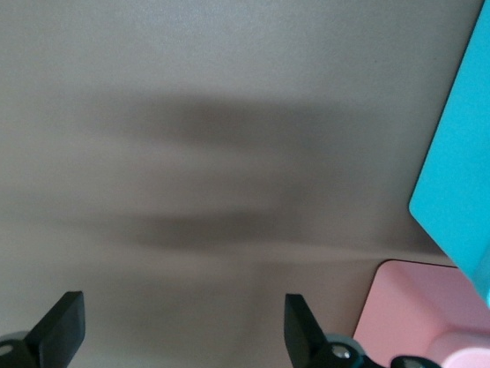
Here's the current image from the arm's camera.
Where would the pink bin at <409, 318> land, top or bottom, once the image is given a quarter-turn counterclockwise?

top

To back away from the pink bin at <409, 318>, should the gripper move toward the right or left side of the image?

left

